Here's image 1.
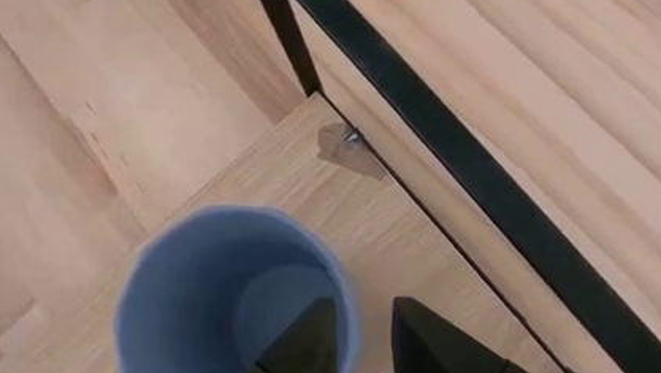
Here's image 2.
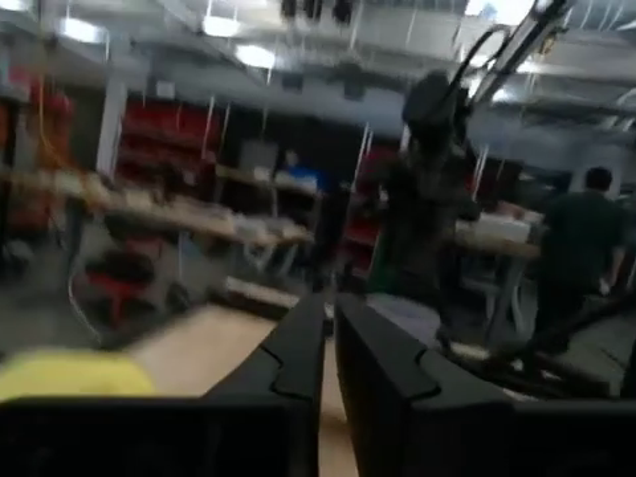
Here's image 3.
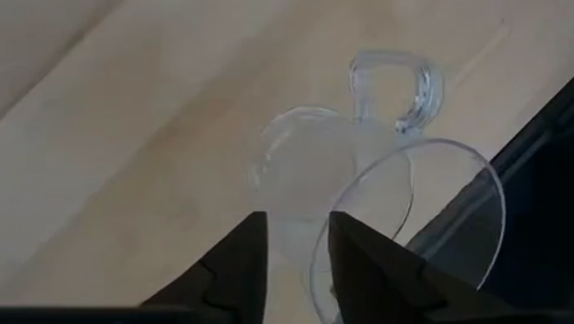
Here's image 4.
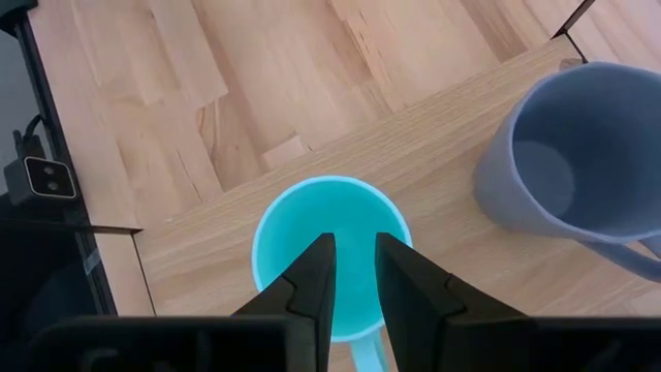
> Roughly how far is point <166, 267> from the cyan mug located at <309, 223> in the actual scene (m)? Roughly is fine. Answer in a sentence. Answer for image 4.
The segment joining point <166, 267> and the cyan mug located at <309, 223> has a length of 0.14 metres.
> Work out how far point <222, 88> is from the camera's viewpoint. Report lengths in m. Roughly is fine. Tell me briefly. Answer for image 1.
The camera sees point <222, 88> at a depth of 0.36 metres.
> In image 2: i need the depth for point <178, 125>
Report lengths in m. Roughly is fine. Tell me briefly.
Point <178, 125> sits 4.25 metres from the camera.
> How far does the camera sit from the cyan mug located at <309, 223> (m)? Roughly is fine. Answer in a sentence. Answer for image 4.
In camera coordinates, the cyan mug located at <309, 223> has a depth of 0.23 metres.
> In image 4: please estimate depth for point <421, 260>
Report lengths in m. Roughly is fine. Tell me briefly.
Point <421, 260> is at a depth of 0.08 metres.
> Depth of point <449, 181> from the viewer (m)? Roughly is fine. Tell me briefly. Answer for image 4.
The distance between the lens and point <449, 181> is 0.26 metres.
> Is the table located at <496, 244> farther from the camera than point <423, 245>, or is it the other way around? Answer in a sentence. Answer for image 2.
Comparing the table located at <496, 244> with point <423, 245>, the object at greater depth is the table located at <496, 244>.
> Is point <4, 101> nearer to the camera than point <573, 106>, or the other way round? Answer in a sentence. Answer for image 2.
Looking at point <573, 106> and point <4, 101>, what sits nearer the lens is point <4, 101>.
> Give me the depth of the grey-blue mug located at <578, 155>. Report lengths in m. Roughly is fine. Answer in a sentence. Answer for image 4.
The estimated depth of the grey-blue mug located at <578, 155> from the camera is 0.23 metres.
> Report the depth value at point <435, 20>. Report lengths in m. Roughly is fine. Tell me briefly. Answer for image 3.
The camera depth at point <435, 20> is 0.22 metres.
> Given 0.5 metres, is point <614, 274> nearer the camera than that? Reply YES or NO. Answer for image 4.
YES
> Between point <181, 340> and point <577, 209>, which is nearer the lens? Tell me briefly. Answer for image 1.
Depth-wise, of point <577, 209> and point <181, 340>, the nearer is point <181, 340>.
